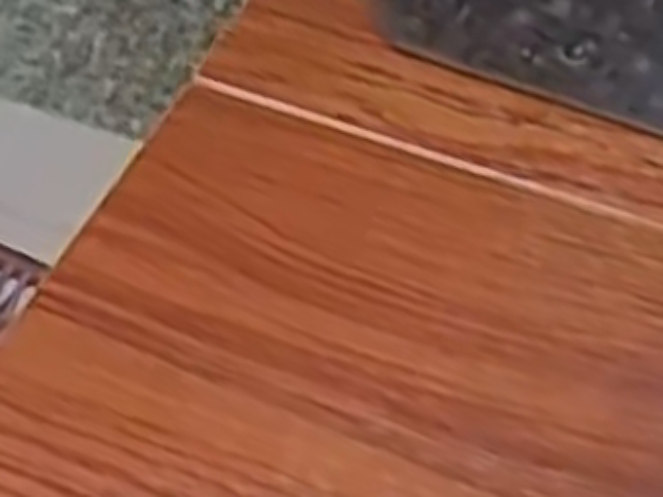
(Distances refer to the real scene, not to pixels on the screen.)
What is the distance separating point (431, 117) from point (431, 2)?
0.117 feet

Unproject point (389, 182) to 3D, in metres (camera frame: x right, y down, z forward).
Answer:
(0.017, -0.019, 0.382)

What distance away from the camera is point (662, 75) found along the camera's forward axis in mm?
356

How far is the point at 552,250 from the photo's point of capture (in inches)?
14.20

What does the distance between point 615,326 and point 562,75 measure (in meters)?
0.082

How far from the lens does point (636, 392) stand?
1.085ft

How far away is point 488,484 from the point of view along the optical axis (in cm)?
32.1

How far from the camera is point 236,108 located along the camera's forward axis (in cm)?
40.0

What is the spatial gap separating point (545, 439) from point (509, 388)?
0.057ft

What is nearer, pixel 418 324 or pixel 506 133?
pixel 418 324

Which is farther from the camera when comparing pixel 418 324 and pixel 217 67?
pixel 217 67

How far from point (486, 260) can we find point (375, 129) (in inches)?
2.39

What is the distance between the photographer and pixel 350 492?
323mm

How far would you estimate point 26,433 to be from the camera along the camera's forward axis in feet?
1.124

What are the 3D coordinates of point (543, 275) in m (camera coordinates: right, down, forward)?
(0.058, 0.007, 0.355)

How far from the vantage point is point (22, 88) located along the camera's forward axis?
4.016 ft

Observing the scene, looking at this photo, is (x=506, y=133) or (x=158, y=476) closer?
(x=158, y=476)

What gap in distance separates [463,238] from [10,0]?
99.8 centimetres

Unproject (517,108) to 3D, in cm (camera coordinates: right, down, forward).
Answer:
(5.6, -4.3, 39.7)

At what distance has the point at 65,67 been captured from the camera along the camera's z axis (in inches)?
47.72
